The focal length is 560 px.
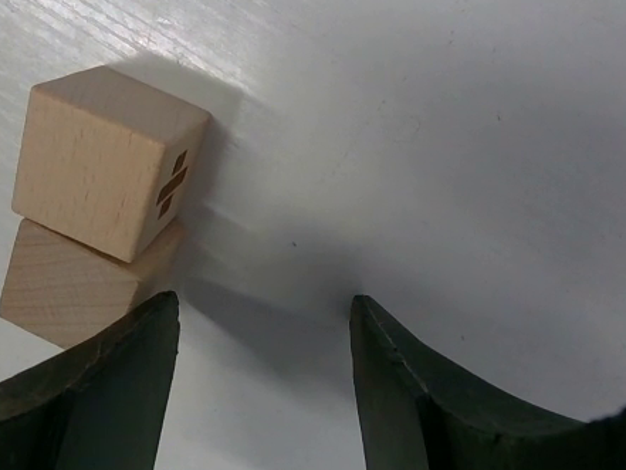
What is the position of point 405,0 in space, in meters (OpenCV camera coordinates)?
(0.019, -0.049, 0.118)

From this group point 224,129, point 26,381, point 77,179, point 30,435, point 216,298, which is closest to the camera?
point 30,435

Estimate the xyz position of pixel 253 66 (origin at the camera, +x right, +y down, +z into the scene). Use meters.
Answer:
(-0.014, -0.039, 0.128)

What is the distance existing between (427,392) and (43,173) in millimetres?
87

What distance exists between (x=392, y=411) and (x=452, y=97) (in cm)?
7.1

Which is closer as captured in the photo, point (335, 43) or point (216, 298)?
point (335, 43)

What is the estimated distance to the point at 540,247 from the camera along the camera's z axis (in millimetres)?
137

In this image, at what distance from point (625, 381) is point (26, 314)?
15.2 cm

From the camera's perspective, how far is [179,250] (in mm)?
151

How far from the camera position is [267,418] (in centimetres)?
17.1

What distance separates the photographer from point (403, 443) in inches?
3.23

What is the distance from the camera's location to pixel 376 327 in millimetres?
118

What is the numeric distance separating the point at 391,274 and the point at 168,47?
0.078 m

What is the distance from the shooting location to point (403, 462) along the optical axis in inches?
3.23

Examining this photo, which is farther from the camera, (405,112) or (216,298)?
(216,298)

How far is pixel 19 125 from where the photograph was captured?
0.465 feet

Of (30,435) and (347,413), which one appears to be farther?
(347,413)

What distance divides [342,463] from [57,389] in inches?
4.52

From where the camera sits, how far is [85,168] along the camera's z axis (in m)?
0.112

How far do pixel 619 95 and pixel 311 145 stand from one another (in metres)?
0.067

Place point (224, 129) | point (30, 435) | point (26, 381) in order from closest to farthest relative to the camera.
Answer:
point (30, 435), point (26, 381), point (224, 129)

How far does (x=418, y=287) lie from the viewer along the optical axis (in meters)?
0.146

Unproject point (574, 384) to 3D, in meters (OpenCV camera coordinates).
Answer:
(0.069, 0.040, 0.151)
